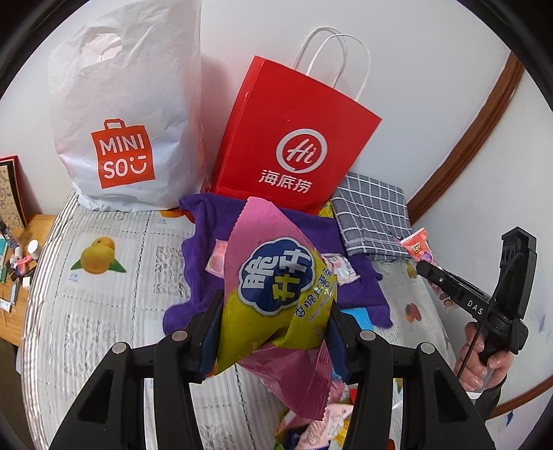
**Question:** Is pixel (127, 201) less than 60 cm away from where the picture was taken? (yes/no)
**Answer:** Yes

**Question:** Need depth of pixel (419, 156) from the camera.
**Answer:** 0.506 m

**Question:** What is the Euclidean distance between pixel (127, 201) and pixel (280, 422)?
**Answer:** 0.382 m

